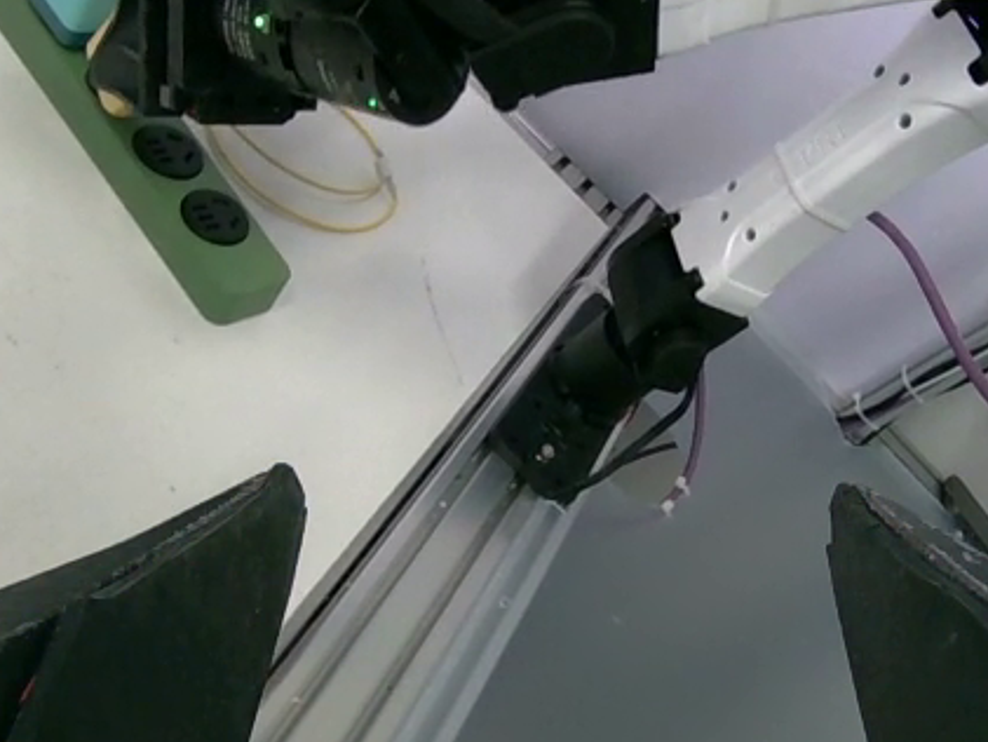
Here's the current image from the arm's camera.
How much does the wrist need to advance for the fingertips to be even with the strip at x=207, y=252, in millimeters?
281

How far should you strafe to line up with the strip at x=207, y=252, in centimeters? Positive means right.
-20.6

